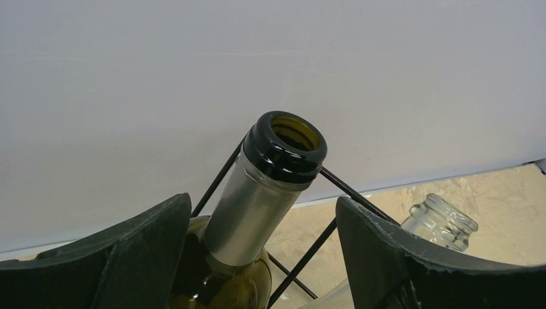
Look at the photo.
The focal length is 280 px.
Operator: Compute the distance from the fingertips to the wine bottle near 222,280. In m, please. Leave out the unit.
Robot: 0.047
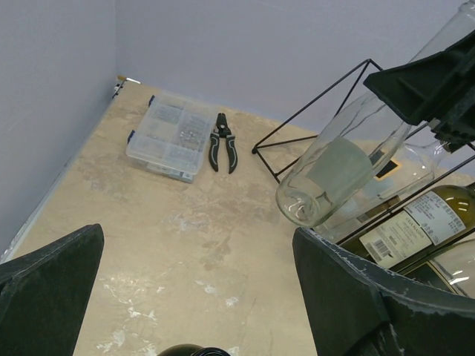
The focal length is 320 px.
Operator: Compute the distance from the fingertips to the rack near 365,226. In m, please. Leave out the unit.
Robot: 0.443
